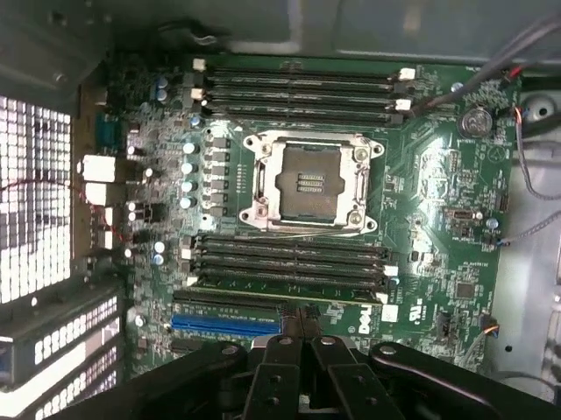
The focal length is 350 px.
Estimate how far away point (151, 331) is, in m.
0.285
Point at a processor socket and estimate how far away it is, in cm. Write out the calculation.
Location: (310, 175)
Endpoints: (254, 179), (367, 186)
Size in pixels = √((367 − 254)² + (186 − 179)²) = 113 px
Real size ≈ 8.5 cm
Depth = focal length × real size ÷ size in pixels = 350 × 8.5 ÷ 113 = 26.3 cm
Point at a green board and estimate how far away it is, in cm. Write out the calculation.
Location: (436, 181)
Endpoints: (169, 215), (504, 221)
Size in pixels = √((504 − 169)² + (221 − 215)²) = 335 px
Real size ≈ 25.5 cm
Depth = focal length × real size ÷ size in pixels = 350 × 25.5 ÷ 335 = 26.6 cm
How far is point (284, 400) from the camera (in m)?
0.074
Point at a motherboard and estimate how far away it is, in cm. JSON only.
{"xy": [294, 190], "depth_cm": 26.1}
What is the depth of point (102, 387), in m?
0.260
